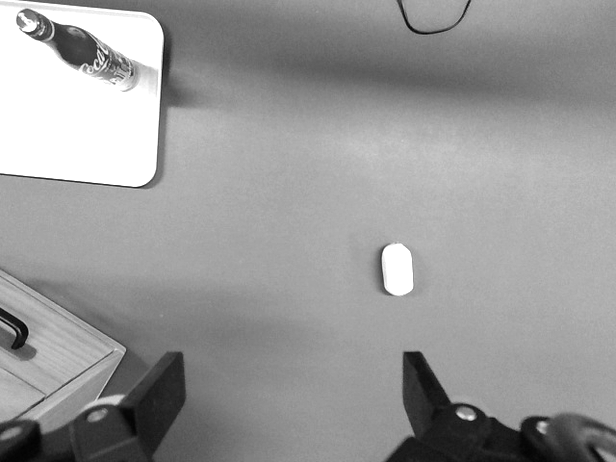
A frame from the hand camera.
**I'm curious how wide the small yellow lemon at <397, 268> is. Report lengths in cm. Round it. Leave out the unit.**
5

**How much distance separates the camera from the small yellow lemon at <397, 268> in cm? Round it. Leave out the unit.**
56

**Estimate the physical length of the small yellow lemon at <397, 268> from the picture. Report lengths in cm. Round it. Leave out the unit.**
8

